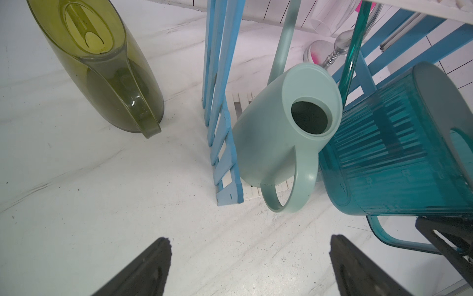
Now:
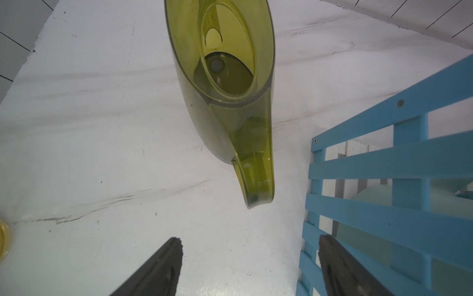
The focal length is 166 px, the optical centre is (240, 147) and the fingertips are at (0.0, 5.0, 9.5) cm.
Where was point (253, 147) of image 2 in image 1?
[127, 88]
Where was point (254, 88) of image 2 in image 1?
[114, 47]
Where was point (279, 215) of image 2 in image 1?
[190, 156]
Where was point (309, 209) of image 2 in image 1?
[212, 146]
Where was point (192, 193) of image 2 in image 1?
[110, 164]
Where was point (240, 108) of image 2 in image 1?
[107, 60]
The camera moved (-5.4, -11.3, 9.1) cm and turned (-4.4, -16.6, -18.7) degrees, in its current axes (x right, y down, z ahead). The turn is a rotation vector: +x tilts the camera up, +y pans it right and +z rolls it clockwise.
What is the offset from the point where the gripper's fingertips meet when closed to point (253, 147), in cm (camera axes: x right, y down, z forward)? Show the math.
Same point in image 1: (127, 88)
Lens distortion: small
With the camera's turn undone = (127, 88) rotated by (4.4, 16.6, 18.7) degrees = (207, 58)
Shift in y = 58 − 147 = -89 px
Pixels from centre = 58 − 147 = -89 px
Depth = (focal length × move down − pixels from centre × move ahead) / shift = (166 × (-11.3) − (-89) × 9.1) / (-89) = (-1875.8 − (-809.9)) / (-89) = -1065.9 / (-89) = 12.0 cm
Right of the camera = (x − centre x) × depth / focal length = (253 − 240) × 12.0 / 166 = 0.9 cm
Down from the camera = (y − centre y) × depth / focal length = (147 − 147) × 12.0 / 166 = 0.0 cm
From the fingertips = (right, down, depth) − fingertips = (0.9, 0.0, 12.0) − (0.0, 5.0, 9.5) = (0.9, -5.0, 2.5) cm
Between the fingers? no
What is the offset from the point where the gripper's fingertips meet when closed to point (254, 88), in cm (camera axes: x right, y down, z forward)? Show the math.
Same point in image 1: (114, 47)
Lens distortion: small, but non-square pixels can throw off triangulation
Depth by eye ≈ 11.9 cm
Right of the camera ≈ 1.0 cm
Down from the camera ≈ -4.0 cm
From the fingertips = (right, down, depth) − fingertips = (1.0, -4.0, 11.9) − (0.0, 5.0, 9.5) = (1.0, -9.0, 2.4) cm
Between the fingers? no
